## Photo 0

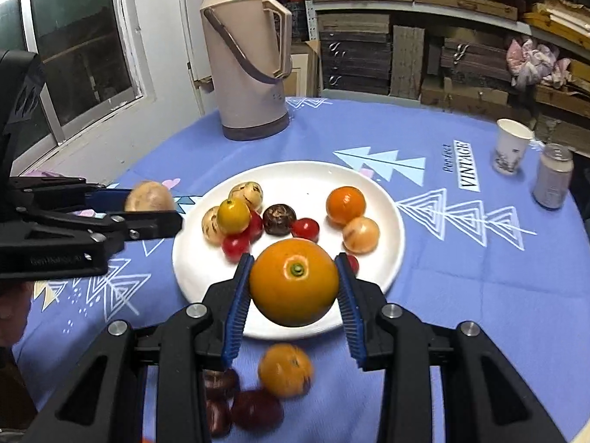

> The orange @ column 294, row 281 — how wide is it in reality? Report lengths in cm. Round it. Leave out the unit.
4
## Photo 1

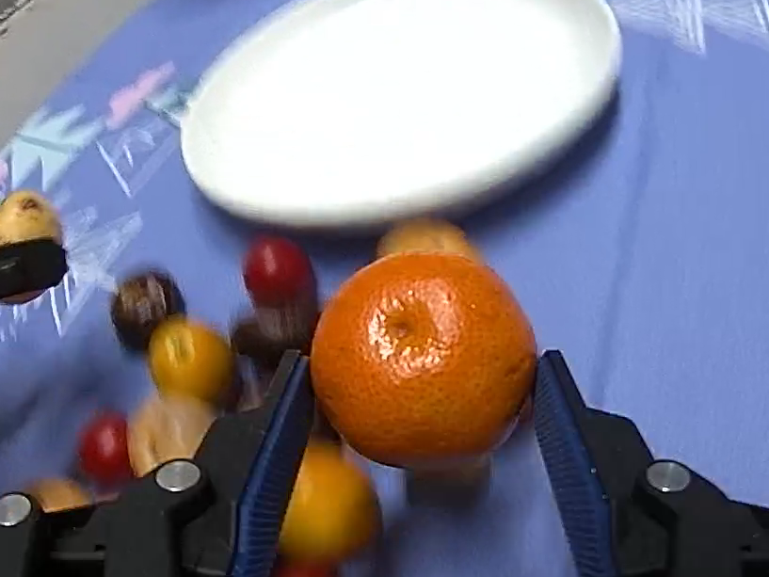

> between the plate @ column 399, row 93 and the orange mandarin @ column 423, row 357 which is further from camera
plate
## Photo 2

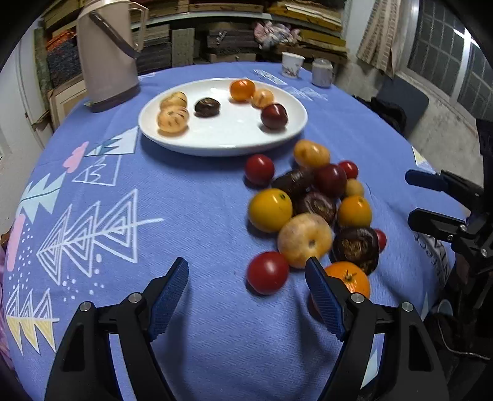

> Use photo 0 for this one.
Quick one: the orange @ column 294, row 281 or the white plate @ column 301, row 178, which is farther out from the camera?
white plate
